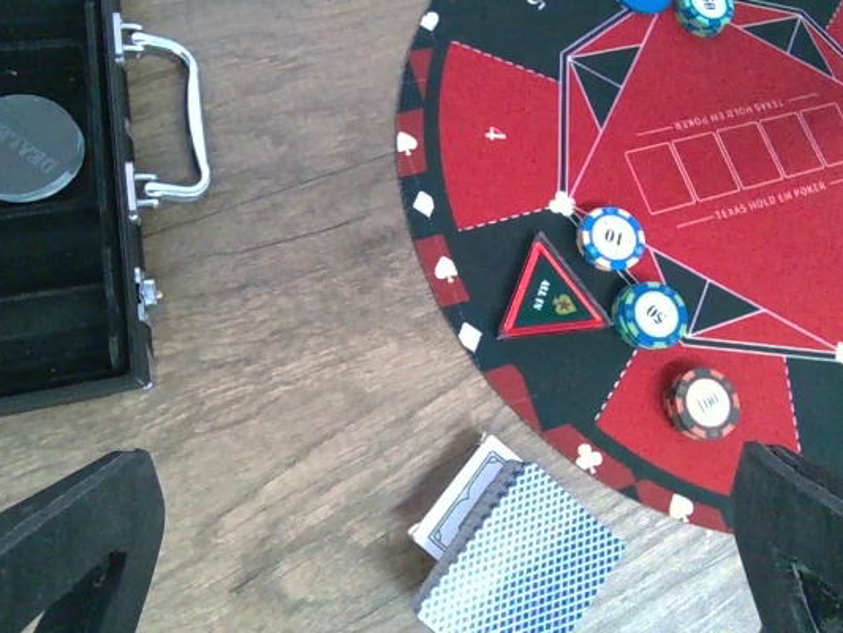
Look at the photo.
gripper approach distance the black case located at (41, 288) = 8.1 in
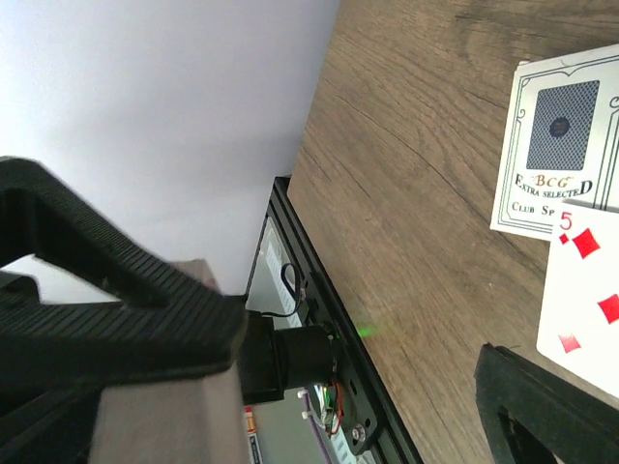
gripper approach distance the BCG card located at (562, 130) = 4.5 in
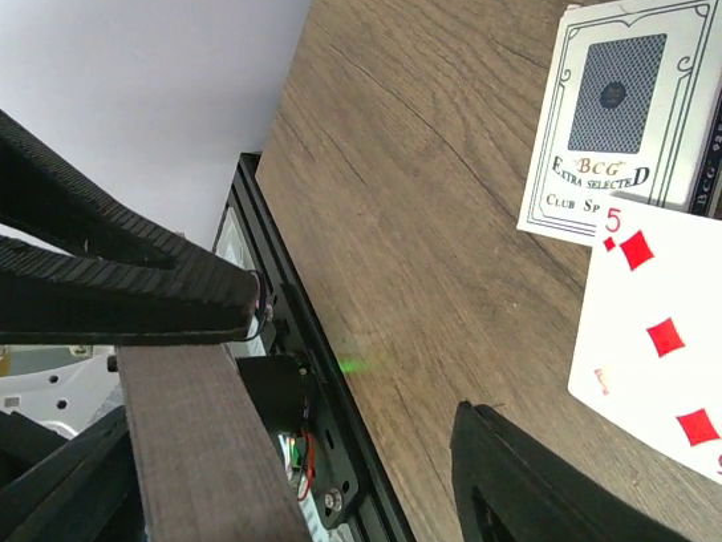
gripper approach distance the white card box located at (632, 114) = 4.4 in
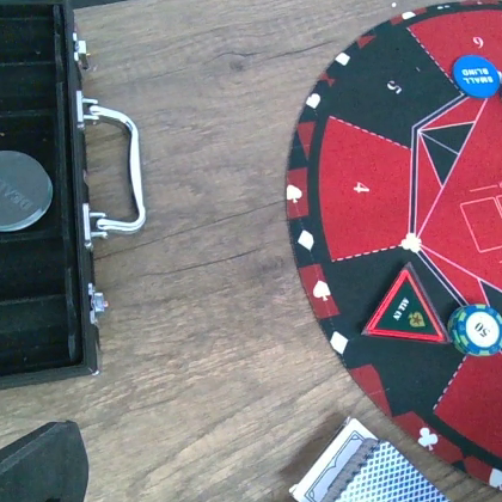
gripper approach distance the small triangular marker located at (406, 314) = 9.7 in
